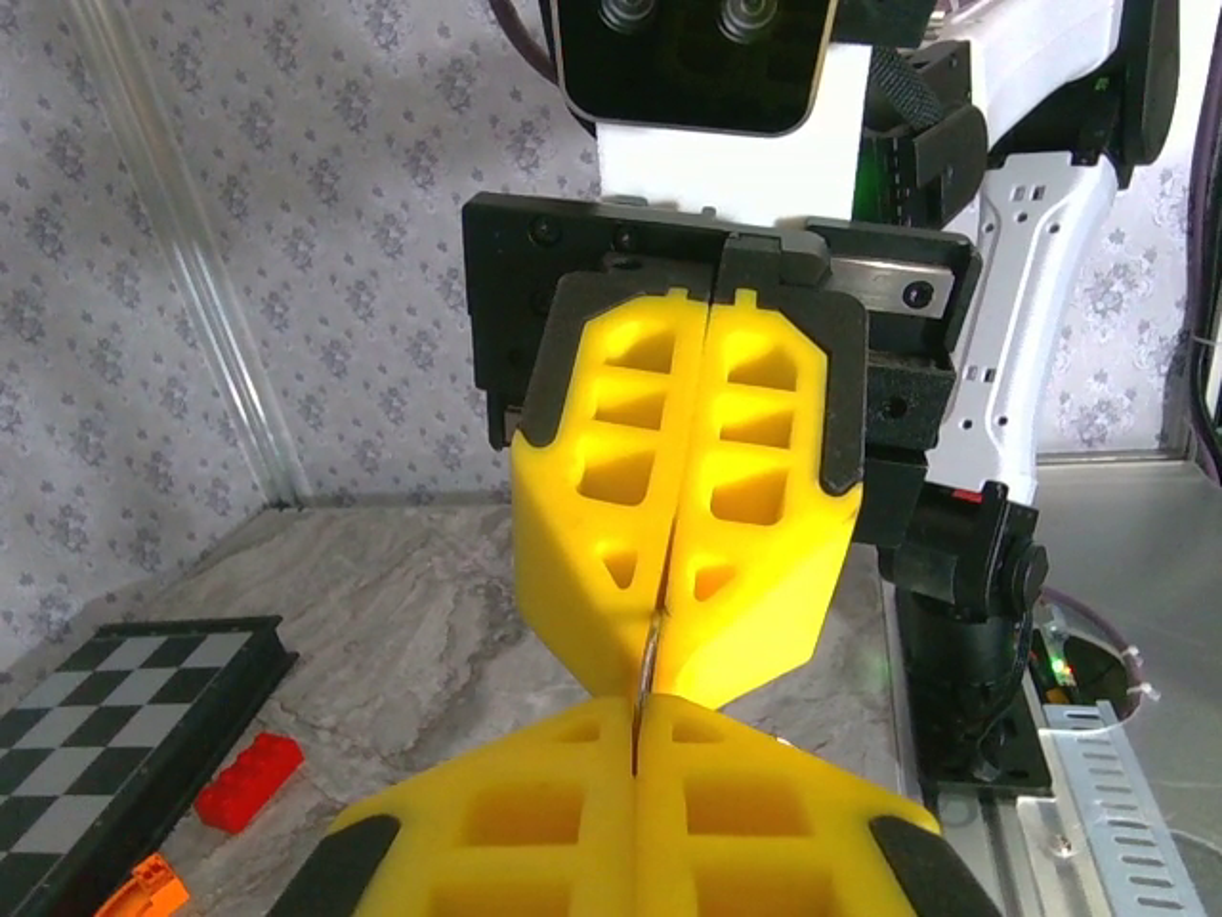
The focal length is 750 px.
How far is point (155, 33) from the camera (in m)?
0.76
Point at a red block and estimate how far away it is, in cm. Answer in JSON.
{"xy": [231, 801], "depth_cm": 48.0}
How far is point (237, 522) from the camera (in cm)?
92.2
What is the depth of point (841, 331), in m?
0.12
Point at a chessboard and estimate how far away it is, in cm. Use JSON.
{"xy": [117, 740], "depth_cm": 51.6}
